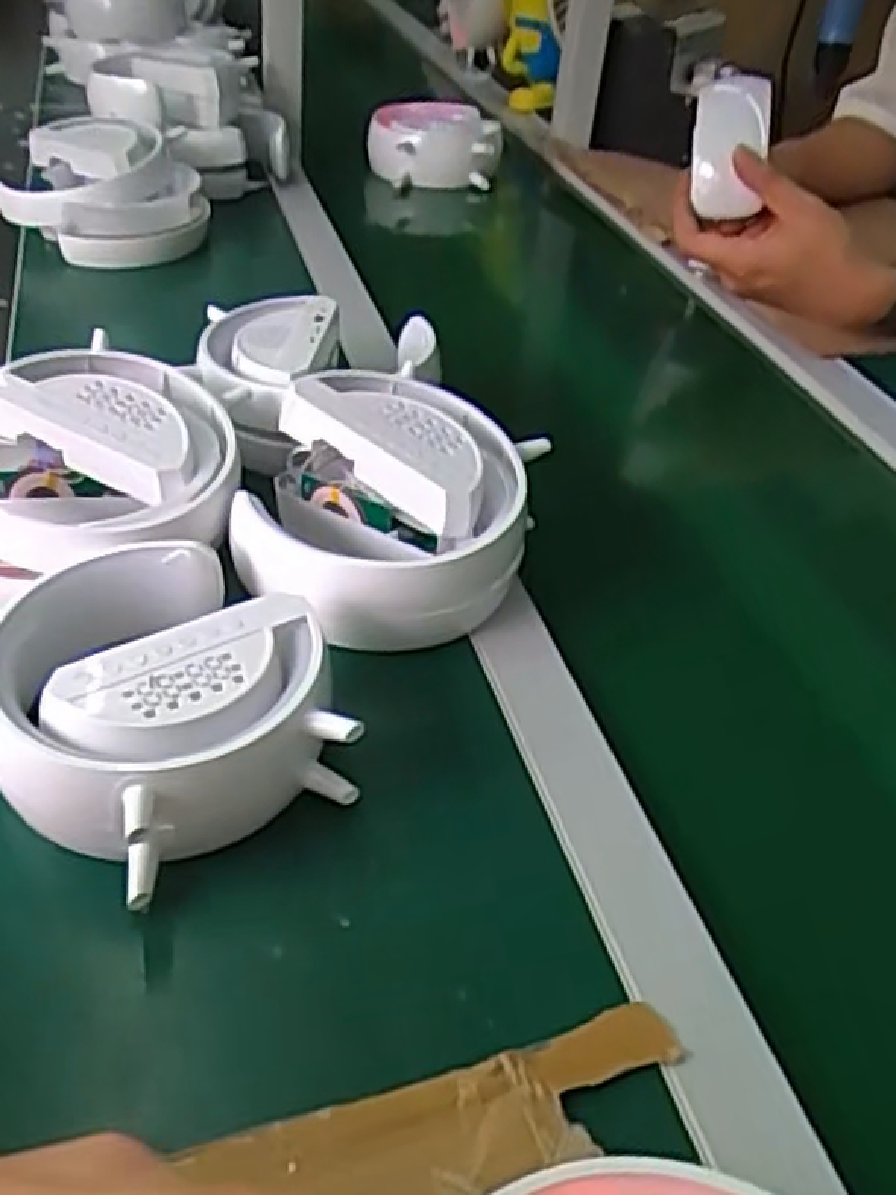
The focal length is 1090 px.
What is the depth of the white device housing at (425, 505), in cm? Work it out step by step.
Opposite edges: (235, 494), (490, 616)
Actual size ≈ 15.1 cm
Size in pixels = sqrt((490 - 235)^2 + (616 - 494)^2) = 283 px
Depth = focal length * actual size / size in pixels = 1090 * 15.1 / 283 = 58.2 cm
